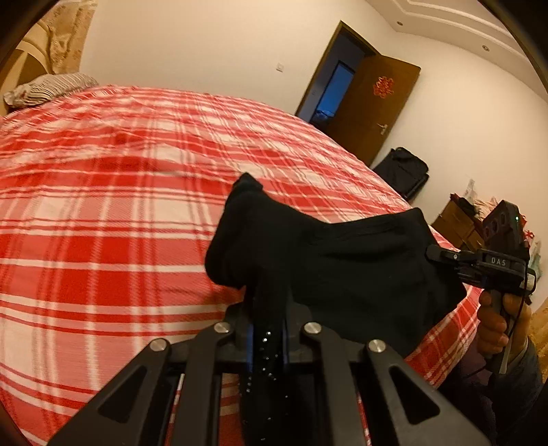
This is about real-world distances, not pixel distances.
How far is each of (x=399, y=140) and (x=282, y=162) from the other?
7.583ft

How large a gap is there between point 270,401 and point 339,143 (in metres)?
3.044

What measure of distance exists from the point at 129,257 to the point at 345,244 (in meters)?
0.190

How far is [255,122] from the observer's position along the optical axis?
72.2 cm

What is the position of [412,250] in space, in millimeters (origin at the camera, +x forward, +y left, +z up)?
(201, -169, -21)

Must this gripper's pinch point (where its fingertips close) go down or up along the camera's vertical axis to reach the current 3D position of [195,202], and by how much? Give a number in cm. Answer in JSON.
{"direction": "up", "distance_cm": 7.1}

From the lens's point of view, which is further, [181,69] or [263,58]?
[263,58]

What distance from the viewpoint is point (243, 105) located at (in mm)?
1010

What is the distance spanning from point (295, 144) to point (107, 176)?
55.1 cm

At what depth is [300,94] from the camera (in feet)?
6.639

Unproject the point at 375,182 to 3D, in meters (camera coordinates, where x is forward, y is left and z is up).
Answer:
(0.716, -0.418, 0.195)

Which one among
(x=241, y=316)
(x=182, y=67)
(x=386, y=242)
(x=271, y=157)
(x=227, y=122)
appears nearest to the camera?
(x=241, y=316)

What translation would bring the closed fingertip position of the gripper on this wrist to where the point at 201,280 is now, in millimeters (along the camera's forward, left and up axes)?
(36, 55, -5)

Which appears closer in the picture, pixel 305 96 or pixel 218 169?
pixel 218 169

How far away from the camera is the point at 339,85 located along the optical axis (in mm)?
3526

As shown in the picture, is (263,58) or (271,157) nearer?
(271,157)

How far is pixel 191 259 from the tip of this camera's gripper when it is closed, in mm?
84

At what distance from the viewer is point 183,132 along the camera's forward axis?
15.72 inches

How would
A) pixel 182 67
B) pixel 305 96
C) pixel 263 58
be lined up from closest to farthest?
pixel 182 67 < pixel 263 58 < pixel 305 96

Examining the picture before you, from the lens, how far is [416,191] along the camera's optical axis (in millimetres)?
1764

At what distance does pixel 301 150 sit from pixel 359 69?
9.339 ft

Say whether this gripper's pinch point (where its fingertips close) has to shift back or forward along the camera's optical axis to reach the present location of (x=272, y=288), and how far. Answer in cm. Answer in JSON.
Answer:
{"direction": "back", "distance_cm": 3.4}

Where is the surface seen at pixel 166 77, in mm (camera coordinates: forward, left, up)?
(1325, 908, 1392)

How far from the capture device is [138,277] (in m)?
0.142

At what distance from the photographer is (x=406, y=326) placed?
163mm

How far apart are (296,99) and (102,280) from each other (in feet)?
8.347

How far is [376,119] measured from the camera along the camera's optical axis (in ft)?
6.734
